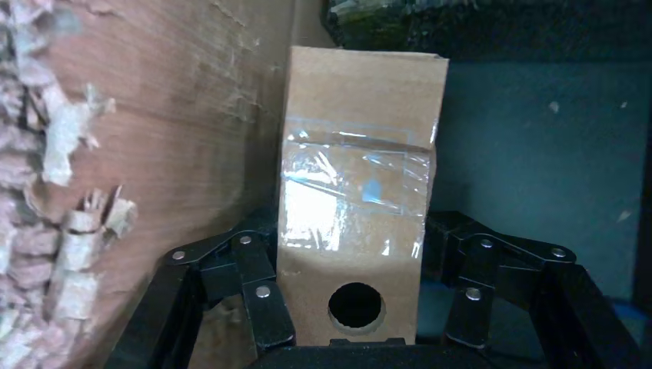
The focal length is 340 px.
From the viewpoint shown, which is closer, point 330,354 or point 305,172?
point 330,354

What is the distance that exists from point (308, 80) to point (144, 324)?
0.09 metres

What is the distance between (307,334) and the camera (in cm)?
12.4

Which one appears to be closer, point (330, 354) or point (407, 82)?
point (330, 354)

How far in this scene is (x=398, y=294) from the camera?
0.12 meters

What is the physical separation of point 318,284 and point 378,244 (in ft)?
0.09

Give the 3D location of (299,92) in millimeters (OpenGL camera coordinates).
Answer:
(-10, 34, -119)

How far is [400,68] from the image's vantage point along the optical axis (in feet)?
0.38

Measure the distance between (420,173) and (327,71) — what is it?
49mm

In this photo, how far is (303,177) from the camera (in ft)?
0.40

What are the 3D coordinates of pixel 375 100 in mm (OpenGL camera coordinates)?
(17, 31, -118)

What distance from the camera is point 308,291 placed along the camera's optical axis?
12.3 centimetres

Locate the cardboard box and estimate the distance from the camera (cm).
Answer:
[356,216], 12.2 cm

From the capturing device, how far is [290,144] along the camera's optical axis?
12.1 cm

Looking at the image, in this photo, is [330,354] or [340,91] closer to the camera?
[330,354]

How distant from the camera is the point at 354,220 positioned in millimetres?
122

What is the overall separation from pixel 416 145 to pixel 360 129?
0.82 inches

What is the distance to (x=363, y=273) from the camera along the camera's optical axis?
0.404 ft
